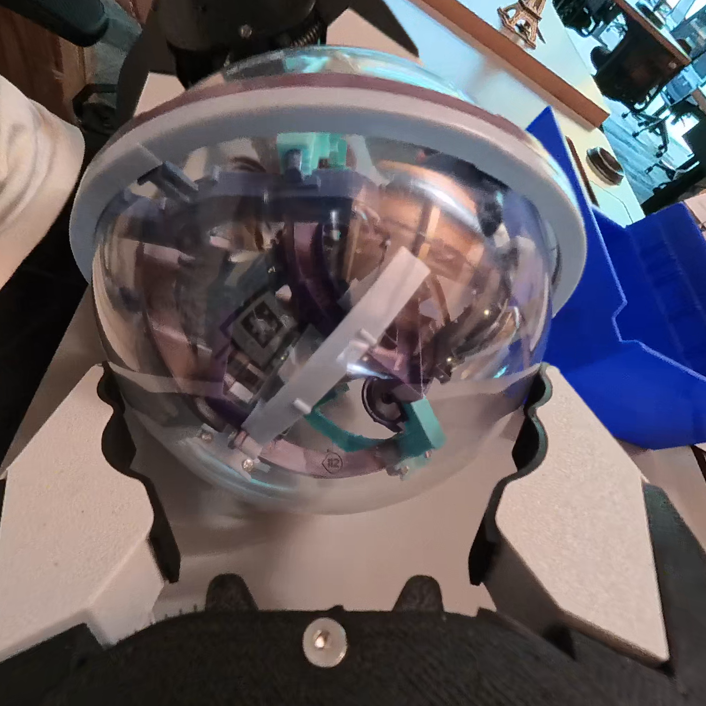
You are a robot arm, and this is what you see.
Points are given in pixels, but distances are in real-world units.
Report the point-to-point distance between the point at (188,557) and the point at (612,237). Reply in plain English.
Somewhere around 56.9cm.
Tell me whether the point at (465,535) is closer to the camera than the point at (515,285).
No.
Estimate depth: the point at (612,237). Reply in plain English.
The point at (612,237) sits about 50.3cm away.
Tell me the distance between the point at (465,535) and the point at (573,35). Reply in plain English.
About 511.0cm.
the depth at the point at (188,557)? Reply in plain English.
About 15.8cm from the camera.
Distance of the point at (248,236) from the lens? Reply in plain English.
The point at (248,236) sits about 8.6cm away.
Work out how far the point at (573,35) is from the camera's viewpoint. Reply in plain English.
It's about 387.8cm away.
